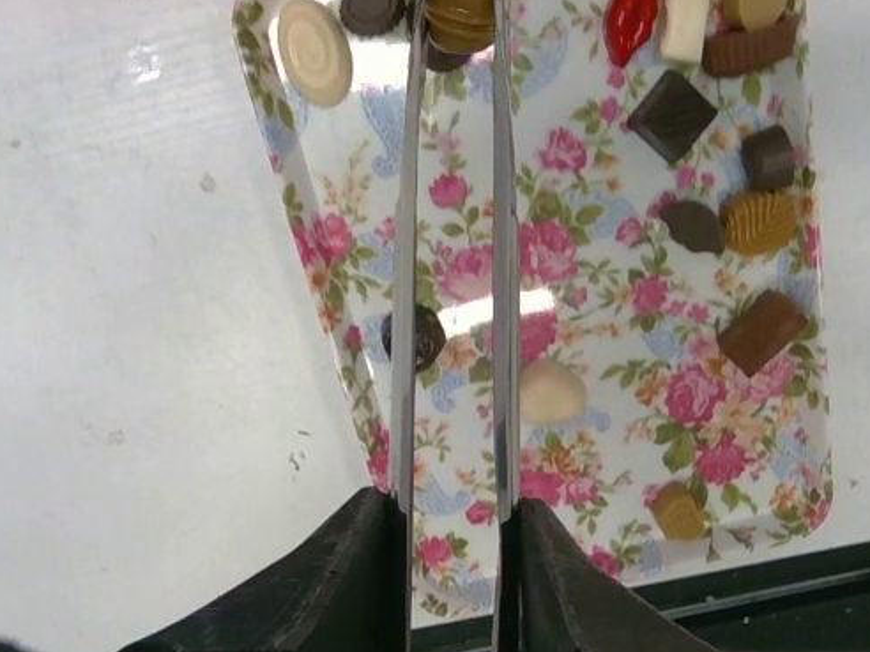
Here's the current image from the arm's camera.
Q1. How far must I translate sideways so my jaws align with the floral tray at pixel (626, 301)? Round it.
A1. Around 7cm right.

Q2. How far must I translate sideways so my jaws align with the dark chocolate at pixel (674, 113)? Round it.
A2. Around 8cm right.

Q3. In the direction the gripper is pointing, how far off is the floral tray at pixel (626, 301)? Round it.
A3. The floral tray at pixel (626, 301): 18cm.

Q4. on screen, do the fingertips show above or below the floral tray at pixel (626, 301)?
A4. In the photo, the fingertips are below the floral tray at pixel (626, 301).

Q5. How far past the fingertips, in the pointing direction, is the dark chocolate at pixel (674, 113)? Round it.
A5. It's 20cm.

